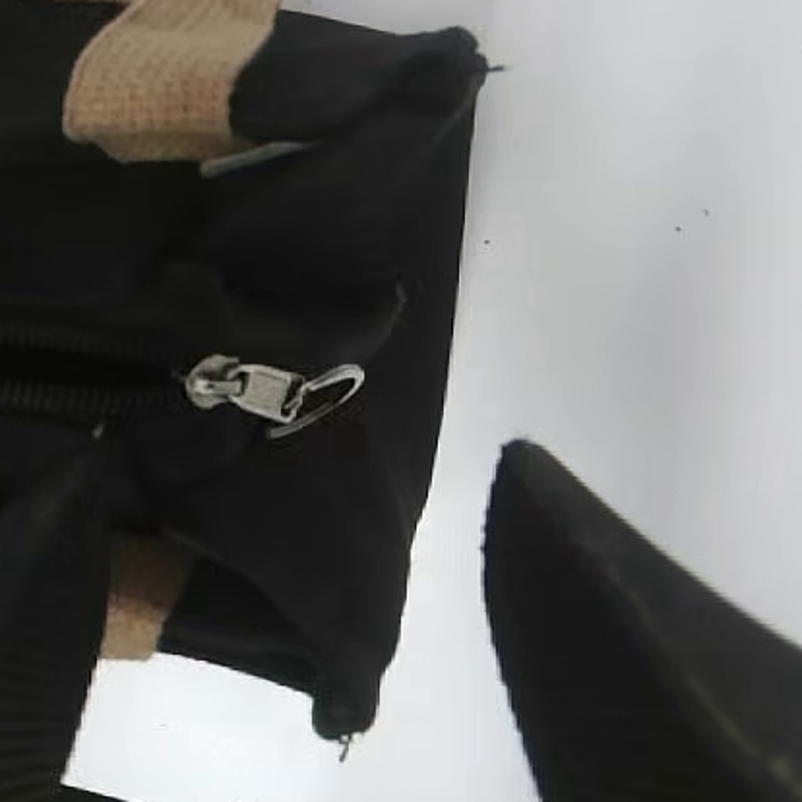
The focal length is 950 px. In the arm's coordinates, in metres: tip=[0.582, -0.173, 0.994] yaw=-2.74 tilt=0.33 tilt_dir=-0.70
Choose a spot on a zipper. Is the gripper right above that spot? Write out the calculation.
Zipper: pixel (274, 388)
Where the gripper would land: (339, 421)
Gap right in the picture ≈ -0.009 m
Gap up in the picture ≈ 0.009 m
Picture right, in the arm's axes = (cos(yaw), sin(yaw)) = (cos(-2.74), sin(-2.74)) = (-0.920, -0.391)
Picture up, in the arm's axes = (-sin(yaw), cos(yaw)) = (0.391, -0.920)
Move = gap right · picture right + gap up · picture up = -0.009 · (-0.920, -0.391) + 0.009 · (0.391, -0.920) = (0.012, -0.005) m
Target = tip + move = (0.582, -0.173) + (0.012, -0.005) = (0.594, -0.178) m
Distance to move = √(0.012² + (-0.005)²) = 0.013 m
Lined up (within 0.02 m)? 0.013 < 0.02, so yes
